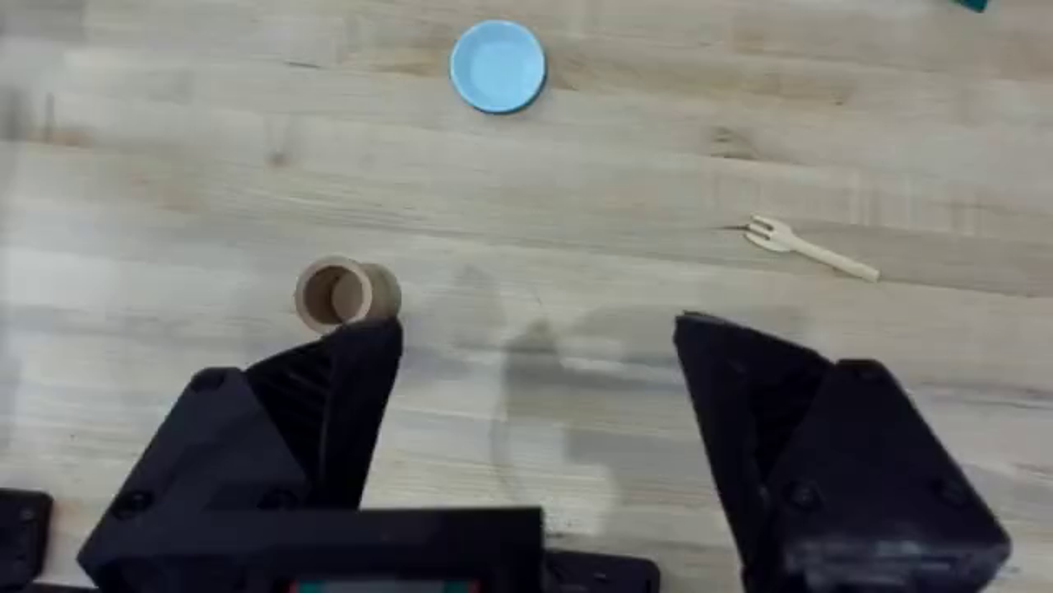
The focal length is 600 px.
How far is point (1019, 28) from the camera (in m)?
0.515
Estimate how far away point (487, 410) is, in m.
0.494
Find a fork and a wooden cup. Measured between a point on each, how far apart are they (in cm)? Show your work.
Fork: at (810, 247), depth ≈ 49.8 cm
Wooden cup: at (343, 295), depth ≈ 47.8 cm
Offset across the image ≈ 38.2 cm
Depth offset = 49.8 − 47.8 = 2.0 cm
Total distance = √(offset across the image² + depth offset²) = √(38.2² + 2.0²) = 38.3 cm
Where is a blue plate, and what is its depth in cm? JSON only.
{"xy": [499, 66], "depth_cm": 50.9}
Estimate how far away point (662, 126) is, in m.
0.510
